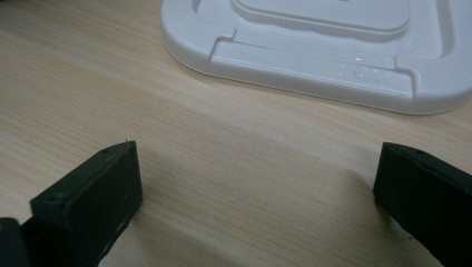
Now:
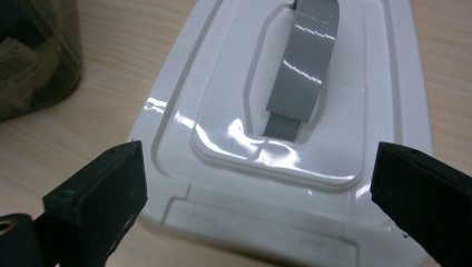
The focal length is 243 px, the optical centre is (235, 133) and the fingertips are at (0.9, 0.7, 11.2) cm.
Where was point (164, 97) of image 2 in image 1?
out of view
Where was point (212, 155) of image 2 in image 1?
[253, 7]
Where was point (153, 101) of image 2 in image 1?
out of view
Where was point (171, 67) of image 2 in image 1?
out of view
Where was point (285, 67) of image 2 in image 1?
out of view
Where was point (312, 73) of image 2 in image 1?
out of view
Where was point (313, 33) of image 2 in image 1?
out of view
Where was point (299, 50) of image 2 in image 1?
out of view
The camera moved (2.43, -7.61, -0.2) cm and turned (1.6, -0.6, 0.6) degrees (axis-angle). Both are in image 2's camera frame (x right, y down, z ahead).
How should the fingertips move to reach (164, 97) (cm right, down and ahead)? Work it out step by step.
In image 1: out of view, so can't triangulate
Depth: about 15.3 cm
Right of the camera = (x - centre x) * depth / focal length = (164 - 235) * 15.3 / 243 = -4.5 cm
Down from the camera = (y - centre y) * depth / focal length = (97 - 133) * 15.3 / 243 = -2.3 cm
From the fingertips = (right, down, depth) - fingertips = (-4.5, -2.3, 15.3) - (0.9, 0.7, 11.2) = (-5.4, -3.0, 4.1) cm
If I closed now, would that point be between the fingertips? no
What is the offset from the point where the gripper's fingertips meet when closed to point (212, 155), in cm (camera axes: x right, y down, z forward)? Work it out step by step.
In image 1: (253, 7)
Lens distortion: small
With the camera's turn undone = (253, 7) rotated by (-1.6, 0.6, -0.6) degrees = (254, 15)
Disparity in y = 15 - 155 = -140 px
Pixels from centre = 15 - 133 = -118 px
Depth = (focal length * move down - pixels from centre * move ahead) / disparity = (243 * (-7.61) - (-118) * (-0.2)) / (-140) = (-1849.23 - 23.6) / (-140) = -1872.83 / (-140) = 13.4 cm
Right of the camera = (x - centre x) * depth / focal length = (212 - 235) * 13.4 / 243 = -1.3 cm
Down from the camera = (y - centre y) * depth / focal length = (155 - 133) * 13.4 / 243 = 1.2 cm
From the fingertips = (right, down, depth) - fingertips = (-1.3, 1.2, 13.4) - (0.9, 0.7, 11.2) = (-2.2, 0.5, 2.2) cm
If I closed now, would that point be between the fingertips? no
